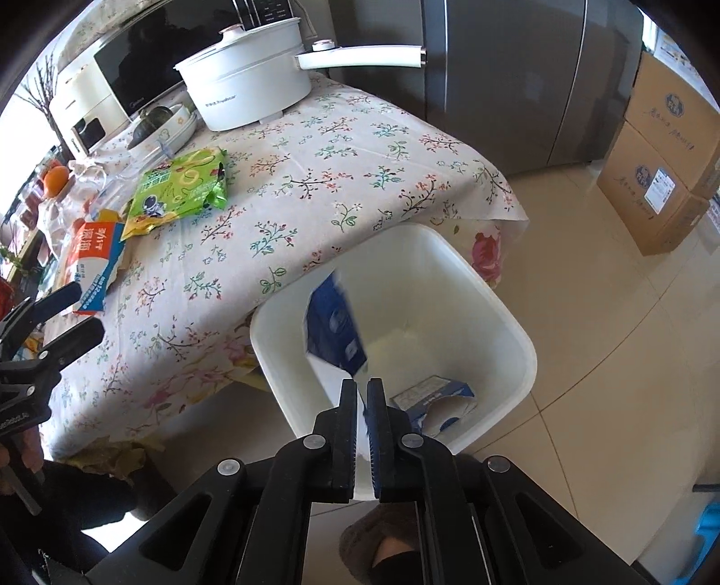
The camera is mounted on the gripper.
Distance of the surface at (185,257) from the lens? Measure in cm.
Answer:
About 25.4 centimetres
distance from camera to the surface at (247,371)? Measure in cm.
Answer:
About 35.2 centimetres
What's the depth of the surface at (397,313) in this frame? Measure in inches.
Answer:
About 17.8 inches
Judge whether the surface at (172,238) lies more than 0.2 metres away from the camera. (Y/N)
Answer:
Y
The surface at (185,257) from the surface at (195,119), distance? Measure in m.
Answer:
About 0.392 metres
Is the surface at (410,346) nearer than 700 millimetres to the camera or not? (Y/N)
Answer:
Y
